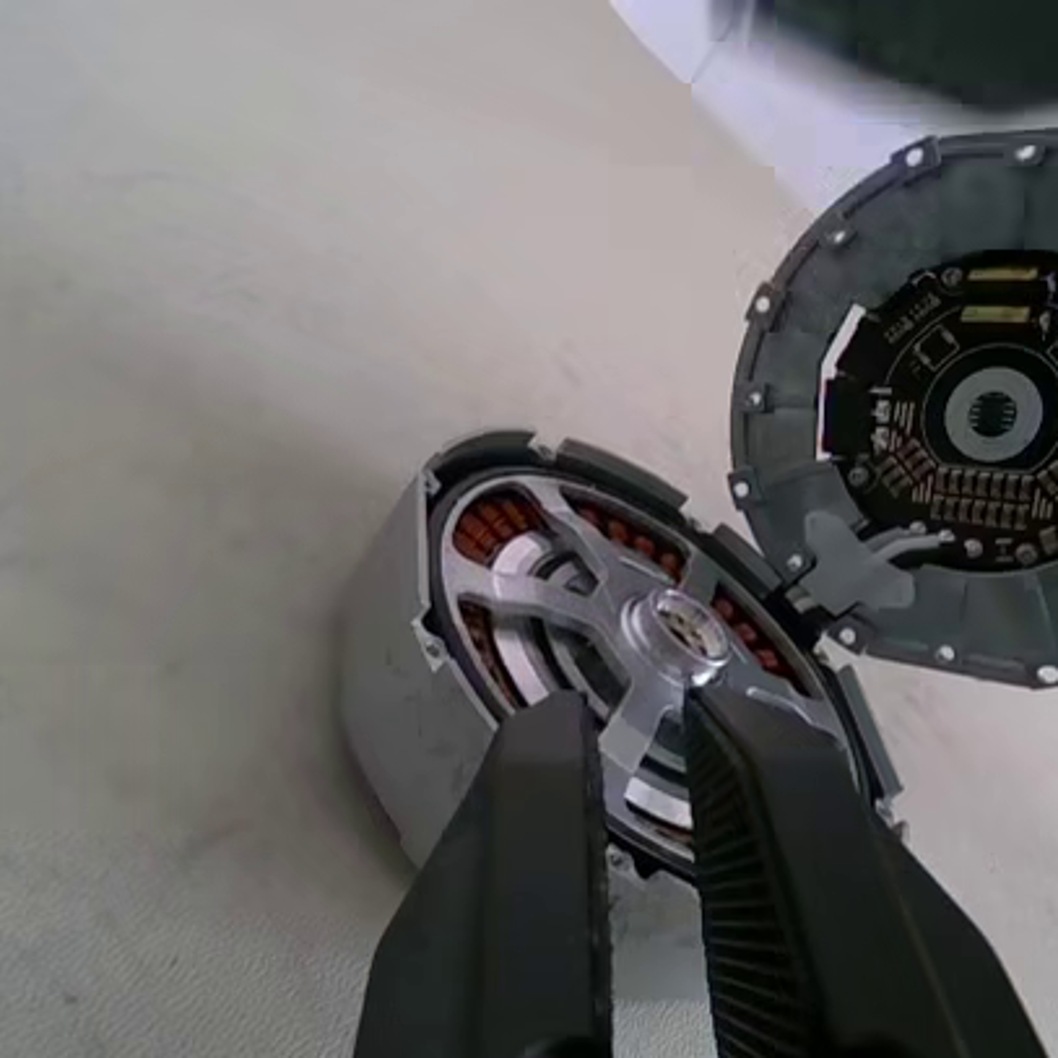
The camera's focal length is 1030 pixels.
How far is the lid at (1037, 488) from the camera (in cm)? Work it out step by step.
True size ~ 9.0 cm
Endpoints: (1010, 134), (1053, 684)
Apparent size = sqrt((1053 - 1010)**2 + (684 - 134)**2) = 552 px
Depth = focal length * true size / apparent size = 1030 * 9.0 / 552 = 16.8 cm
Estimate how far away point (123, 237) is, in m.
0.226
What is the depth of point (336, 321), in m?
0.250
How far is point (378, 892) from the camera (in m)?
0.153
